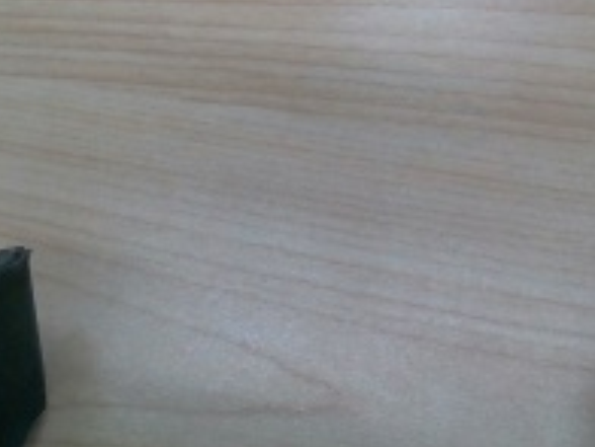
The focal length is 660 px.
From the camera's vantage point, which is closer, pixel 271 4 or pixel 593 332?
pixel 593 332

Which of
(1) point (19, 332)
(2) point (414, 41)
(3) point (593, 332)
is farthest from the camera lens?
(2) point (414, 41)

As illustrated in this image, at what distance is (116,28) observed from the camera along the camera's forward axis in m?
0.129

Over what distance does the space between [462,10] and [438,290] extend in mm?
60

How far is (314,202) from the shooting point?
0.111m

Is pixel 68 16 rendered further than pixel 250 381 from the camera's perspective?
Yes

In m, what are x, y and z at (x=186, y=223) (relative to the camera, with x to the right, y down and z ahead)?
(-0.018, 0.000, 0.109)

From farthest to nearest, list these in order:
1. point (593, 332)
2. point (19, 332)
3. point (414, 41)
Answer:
point (414, 41) > point (593, 332) > point (19, 332)

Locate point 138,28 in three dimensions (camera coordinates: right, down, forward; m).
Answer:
(-0.031, -0.038, 0.129)

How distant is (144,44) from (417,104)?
5.3cm

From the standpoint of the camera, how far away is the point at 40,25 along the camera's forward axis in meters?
0.130

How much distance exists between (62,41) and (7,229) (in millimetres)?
41

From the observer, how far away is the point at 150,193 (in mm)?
112

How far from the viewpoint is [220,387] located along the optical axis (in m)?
0.096

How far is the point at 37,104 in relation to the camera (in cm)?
12.1

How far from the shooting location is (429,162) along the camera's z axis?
0.374 ft

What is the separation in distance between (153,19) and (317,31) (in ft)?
0.106

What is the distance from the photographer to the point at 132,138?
0.384 feet

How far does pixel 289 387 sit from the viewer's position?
9.6 cm

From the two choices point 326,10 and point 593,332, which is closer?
point 593,332

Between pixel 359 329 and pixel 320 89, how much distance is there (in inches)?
1.82

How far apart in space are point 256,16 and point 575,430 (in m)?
0.092

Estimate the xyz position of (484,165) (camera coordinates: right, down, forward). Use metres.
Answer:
(0.032, -0.010, 0.113)
